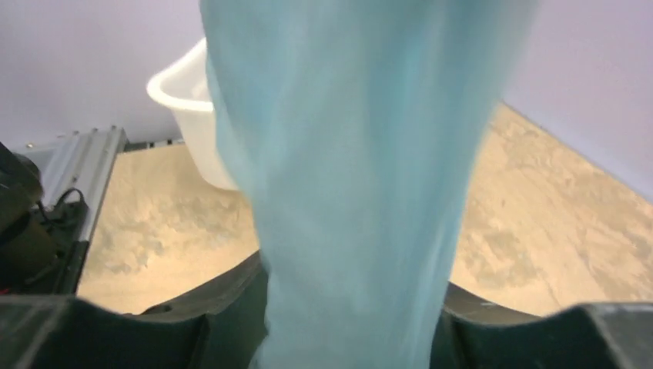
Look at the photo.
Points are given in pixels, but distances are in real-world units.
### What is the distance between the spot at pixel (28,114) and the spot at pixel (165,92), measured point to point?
315 millimeters

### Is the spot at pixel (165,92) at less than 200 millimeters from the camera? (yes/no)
no

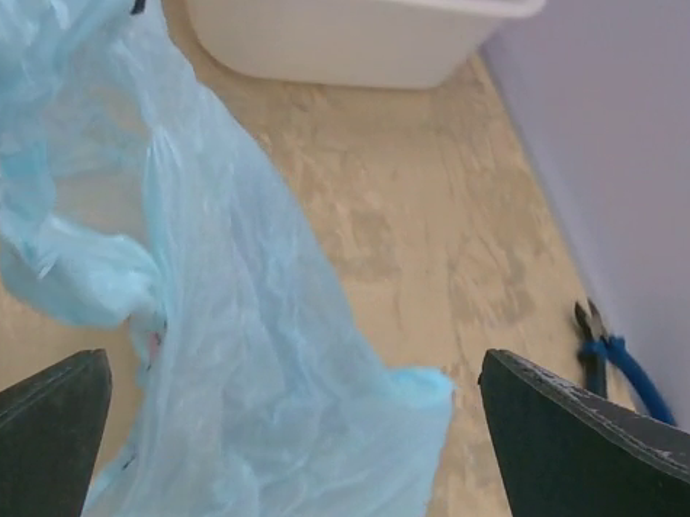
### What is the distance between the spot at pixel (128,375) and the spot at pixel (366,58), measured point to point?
357 millimeters

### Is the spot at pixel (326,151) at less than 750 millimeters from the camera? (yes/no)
yes

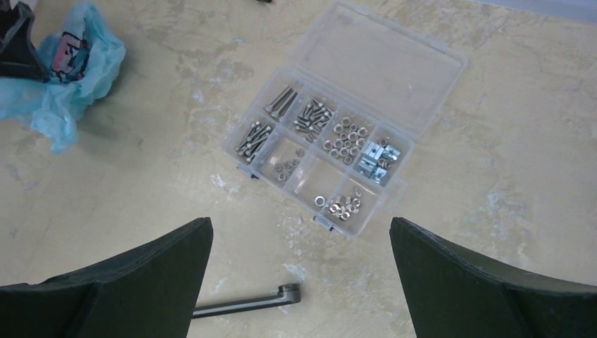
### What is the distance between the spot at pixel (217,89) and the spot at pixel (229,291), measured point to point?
278 millimeters

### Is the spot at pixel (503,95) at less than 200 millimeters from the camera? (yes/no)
no

